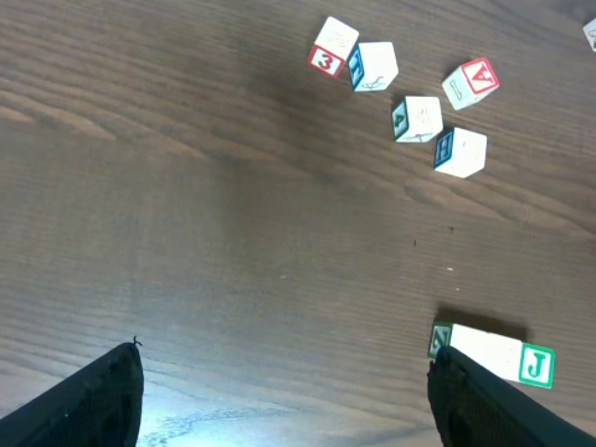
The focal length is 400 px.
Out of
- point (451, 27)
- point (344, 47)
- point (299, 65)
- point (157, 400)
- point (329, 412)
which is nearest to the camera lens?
point (157, 400)

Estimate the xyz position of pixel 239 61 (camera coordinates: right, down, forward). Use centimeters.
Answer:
(-5.0, -13.6, 33.7)

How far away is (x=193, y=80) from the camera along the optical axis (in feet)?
1.070

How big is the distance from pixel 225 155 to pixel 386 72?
147 mm

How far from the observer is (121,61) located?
1.041ft

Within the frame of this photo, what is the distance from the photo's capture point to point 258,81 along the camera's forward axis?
0.337m

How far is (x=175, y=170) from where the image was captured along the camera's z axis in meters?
0.310

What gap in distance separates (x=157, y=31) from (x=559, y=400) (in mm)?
455

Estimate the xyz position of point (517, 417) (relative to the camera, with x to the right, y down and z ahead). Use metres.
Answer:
(0.035, 0.031, 0.064)

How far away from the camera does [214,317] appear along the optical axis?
0.296 m

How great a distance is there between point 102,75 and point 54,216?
0.385 ft

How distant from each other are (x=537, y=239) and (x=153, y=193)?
331 millimetres

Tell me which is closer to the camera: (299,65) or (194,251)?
(194,251)

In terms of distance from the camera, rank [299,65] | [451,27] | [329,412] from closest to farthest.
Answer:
[329,412] → [299,65] → [451,27]

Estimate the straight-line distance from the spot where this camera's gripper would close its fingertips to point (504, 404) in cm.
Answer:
4.7

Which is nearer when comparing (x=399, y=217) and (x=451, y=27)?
(x=399, y=217)

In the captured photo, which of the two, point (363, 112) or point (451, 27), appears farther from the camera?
point (451, 27)

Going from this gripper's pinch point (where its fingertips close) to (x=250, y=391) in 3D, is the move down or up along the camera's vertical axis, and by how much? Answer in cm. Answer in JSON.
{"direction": "down", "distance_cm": 8.9}

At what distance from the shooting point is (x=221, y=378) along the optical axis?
11.43 inches

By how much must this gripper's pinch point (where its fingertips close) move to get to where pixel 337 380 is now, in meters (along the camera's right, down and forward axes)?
(0.033, 0.085, 0.212)

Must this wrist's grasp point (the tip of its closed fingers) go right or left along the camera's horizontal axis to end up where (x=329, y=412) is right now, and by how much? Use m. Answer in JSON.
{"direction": "right", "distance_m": 0.027}

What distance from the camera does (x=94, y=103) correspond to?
1.007 feet

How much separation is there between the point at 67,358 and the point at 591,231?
1.476ft

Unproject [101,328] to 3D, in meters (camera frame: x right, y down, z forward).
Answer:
(-0.139, 0.074, 0.279)

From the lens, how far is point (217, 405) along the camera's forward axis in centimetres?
28.7

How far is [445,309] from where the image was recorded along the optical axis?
1.099ft

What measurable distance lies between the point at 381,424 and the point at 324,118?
0.248 m
